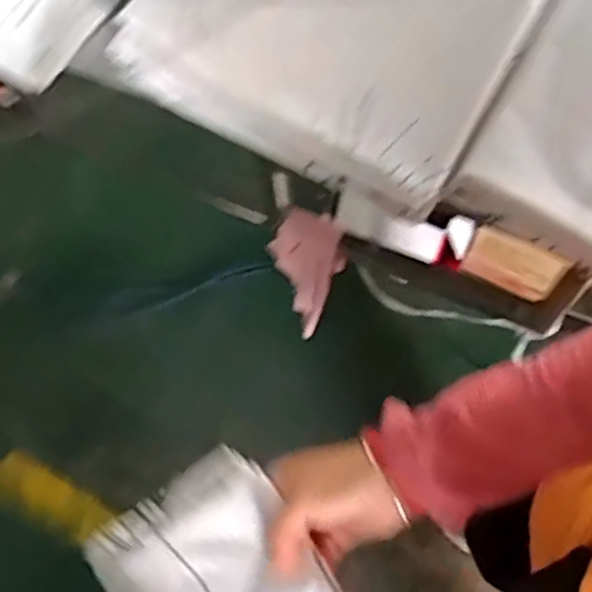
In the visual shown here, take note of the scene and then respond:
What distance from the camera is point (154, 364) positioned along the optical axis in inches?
56.93

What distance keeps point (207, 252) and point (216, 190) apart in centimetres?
43.7

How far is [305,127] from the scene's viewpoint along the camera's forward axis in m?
0.66

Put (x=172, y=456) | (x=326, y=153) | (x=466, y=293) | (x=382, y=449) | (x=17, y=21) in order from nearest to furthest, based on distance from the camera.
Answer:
(x=382, y=449) < (x=326, y=153) < (x=17, y=21) < (x=466, y=293) < (x=172, y=456)

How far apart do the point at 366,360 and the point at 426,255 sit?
0.33m

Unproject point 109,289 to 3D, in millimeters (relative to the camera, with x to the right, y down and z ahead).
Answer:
(-376, -14, 1477)

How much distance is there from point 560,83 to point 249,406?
92.8 cm

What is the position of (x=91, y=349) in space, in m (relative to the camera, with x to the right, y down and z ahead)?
(-0.408, 0.105, 1.464)

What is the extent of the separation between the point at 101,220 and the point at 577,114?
1022 mm

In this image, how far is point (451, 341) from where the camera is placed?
1427mm

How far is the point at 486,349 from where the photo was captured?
55.76 inches

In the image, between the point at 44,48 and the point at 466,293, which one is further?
the point at 466,293

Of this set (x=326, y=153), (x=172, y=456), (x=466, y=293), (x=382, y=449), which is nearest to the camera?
(x=382, y=449)

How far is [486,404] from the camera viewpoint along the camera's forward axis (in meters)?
0.44

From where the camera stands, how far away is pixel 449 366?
144.2 cm

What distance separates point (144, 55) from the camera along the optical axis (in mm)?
663

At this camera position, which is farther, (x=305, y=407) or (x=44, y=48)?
(x=305, y=407)

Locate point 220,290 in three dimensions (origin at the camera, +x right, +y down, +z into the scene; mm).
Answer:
(-147, -12, 1424)

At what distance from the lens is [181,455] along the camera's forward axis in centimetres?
143.2

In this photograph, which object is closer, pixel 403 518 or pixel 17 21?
pixel 403 518

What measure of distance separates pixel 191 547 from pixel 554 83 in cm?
56.7

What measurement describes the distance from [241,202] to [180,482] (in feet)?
1.78

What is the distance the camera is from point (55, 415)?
4.719 feet
